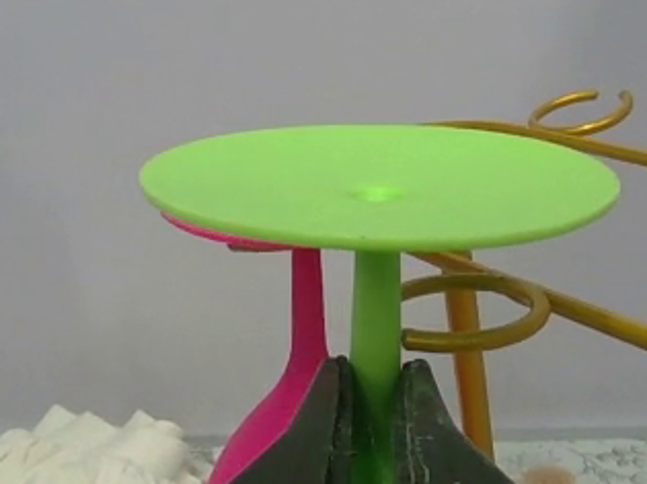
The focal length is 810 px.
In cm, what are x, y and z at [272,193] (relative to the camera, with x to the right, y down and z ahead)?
(-0.8, -0.7, 12.5)

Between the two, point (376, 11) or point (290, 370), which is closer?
point (290, 370)

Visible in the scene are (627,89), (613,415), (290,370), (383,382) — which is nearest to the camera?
(383,382)

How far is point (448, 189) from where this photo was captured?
12.6cm

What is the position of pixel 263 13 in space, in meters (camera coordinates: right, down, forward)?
(-0.043, -0.169, 0.607)

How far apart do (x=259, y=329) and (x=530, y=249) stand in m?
0.24

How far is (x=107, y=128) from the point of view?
2.177ft

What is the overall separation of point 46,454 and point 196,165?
56.1 cm

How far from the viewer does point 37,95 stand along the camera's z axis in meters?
0.66

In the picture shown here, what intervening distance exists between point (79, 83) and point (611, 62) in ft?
1.34

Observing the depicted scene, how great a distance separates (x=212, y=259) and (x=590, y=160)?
1.884 feet

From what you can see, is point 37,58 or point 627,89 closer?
point 627,89

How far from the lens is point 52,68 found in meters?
0.65

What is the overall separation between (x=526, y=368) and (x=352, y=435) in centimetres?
60.5

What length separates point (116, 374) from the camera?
75.3 cm

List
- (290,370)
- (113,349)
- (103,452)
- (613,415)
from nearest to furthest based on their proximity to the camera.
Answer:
(290,370)
(103,452)
(613,415)
(113,349)

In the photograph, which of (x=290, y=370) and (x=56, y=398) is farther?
(x=56, y=398)

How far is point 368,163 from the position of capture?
0.14m

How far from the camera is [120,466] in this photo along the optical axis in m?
0.59

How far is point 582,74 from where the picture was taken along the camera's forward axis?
0.58 meters

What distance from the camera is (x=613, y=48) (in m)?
0.57

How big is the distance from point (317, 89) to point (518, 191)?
0.51m

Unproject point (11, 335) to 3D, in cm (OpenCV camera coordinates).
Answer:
(-28.6, 8.7, 75.7)
